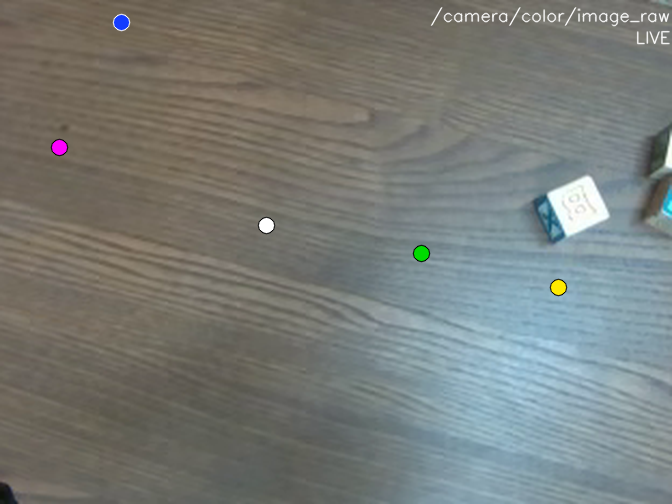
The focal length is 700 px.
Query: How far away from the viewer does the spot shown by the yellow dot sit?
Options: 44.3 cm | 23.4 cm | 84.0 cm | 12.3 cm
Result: 44.3 cm
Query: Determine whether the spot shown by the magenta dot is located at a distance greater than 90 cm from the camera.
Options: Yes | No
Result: No
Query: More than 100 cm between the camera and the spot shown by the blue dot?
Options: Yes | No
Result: No
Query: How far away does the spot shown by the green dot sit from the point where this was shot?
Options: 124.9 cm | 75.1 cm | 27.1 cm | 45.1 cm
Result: 45.1 cm
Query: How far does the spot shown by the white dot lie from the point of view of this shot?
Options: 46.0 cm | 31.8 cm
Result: 46.0 cm
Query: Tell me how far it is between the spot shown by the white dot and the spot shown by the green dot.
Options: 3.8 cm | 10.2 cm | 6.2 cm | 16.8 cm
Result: 10.2 cm
